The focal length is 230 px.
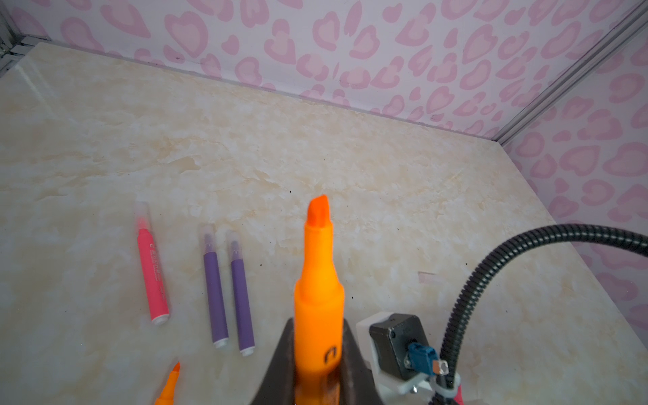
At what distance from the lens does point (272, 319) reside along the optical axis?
270mm

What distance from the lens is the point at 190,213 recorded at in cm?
30.9

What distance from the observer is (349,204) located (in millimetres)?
400

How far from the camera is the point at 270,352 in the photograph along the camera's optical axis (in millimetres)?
253

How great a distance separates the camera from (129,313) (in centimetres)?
23.4

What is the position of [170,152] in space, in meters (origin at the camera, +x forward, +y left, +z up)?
(0.350, 0.224, 0.072)

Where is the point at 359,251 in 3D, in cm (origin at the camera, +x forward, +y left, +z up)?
(35.6, -6.8, -7.2)

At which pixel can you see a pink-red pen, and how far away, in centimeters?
(152, 273), 24.8 centimeters

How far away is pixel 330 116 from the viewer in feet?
1.72

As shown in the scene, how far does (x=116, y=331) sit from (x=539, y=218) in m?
0.82

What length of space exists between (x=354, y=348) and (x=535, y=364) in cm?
45.9

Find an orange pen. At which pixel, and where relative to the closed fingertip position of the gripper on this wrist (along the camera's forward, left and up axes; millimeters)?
(317,280), offset (-31, -1, 31)

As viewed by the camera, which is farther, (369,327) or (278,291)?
(278,291)

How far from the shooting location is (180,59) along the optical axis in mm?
469

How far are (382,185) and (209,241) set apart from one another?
32.4 cm

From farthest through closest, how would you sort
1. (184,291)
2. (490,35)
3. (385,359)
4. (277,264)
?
(490,35) → (277,264) → (184,291) → (385,359)

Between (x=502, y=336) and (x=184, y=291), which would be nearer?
(x=184, y=291)

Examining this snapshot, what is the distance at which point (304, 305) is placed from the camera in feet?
0.21

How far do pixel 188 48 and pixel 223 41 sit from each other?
0.240ft
